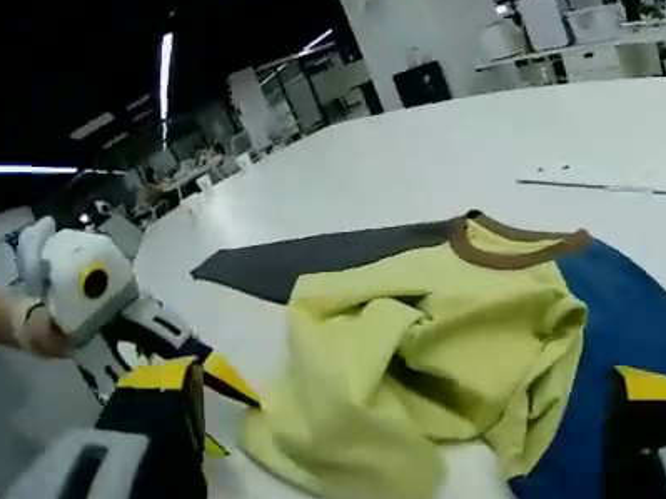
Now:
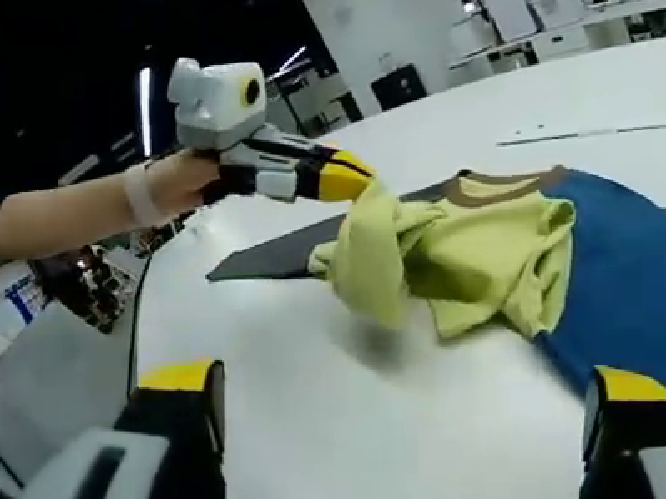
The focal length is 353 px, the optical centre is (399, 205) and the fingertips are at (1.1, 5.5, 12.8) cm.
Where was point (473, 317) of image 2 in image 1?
[455, 431]
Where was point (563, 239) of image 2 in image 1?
[569, 350]
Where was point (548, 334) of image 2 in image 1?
[522, 480]
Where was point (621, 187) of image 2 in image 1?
[648, 279]
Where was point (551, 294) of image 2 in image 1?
[541, 424]
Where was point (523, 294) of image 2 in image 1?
[506, 429]
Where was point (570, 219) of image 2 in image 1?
[581, 320]
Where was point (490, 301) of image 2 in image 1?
[474, 422]
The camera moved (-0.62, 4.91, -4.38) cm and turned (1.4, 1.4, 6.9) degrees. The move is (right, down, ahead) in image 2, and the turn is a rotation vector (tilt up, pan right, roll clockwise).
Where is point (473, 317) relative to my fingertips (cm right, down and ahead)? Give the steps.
Match in image 1: (455, 431)
Lens distortion: too large to triangulate
Depth by eye ≈ 19.5 cm
Right of the camera ≈ 4.3 cm
Down from the camera ≈ 6.5 cm
Offset = (right, down, depth) − fingertips = (4.3, 6.5, 19.5) − (1.1, 5.5, 12.8) = (3.2, 1.0, 6.7) cm
Between the fingers? no
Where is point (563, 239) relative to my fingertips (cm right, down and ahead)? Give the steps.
Match in image 1: (569, 350)
Lens distortion: too large to triangulate
Depth by eye ≈ 20.8 cm
Right of the camera ≈ 10.5 cm
Down from the camera ≈ 2.2 cm
Offset = (right, down, depth) − fingertips = (10.5, 2.2, 20.8) − (1.1, 5.5, 12.8) = (9.4, -3.3, 8.0) cm
Between the fingers? no
